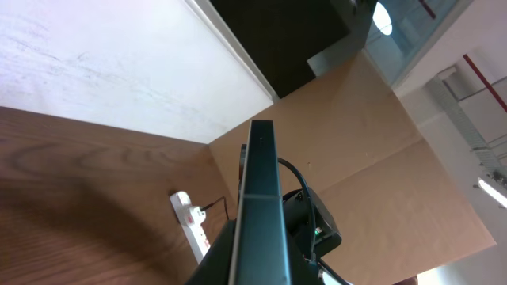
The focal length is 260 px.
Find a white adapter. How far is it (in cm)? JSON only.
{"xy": [191, 214], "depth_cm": 68.1}
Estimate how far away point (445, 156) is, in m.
2.785
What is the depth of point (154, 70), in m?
0.535
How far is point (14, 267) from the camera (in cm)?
33.8
